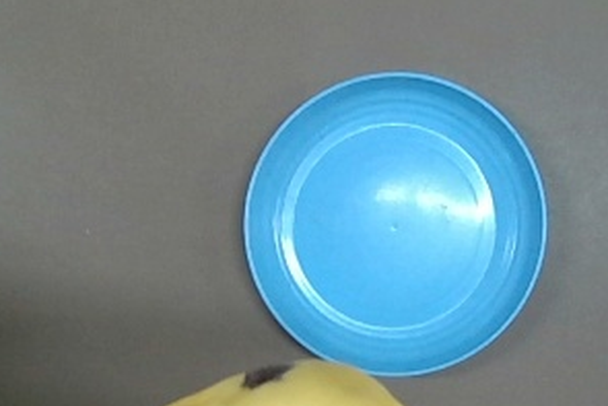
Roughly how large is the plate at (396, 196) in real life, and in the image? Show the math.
Physical size: about 19.9 cm
Edges: (288, 331), (502, 117)
Size in the image = sqrt((502 - 288)^2 + (331 - 117)^2) = 303 px
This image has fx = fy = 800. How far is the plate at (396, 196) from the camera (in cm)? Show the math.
Distance = focal length * physical size / size in the image = 800 * 19.9 / 303 = 52.5 cm
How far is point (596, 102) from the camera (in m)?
0.53
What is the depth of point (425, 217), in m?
0.54
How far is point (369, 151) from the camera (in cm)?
53.3
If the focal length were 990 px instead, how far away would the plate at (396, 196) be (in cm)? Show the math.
Distance = focal length * physical size / size in the image = 990 * 19.9 / 303 = 65.0 cm
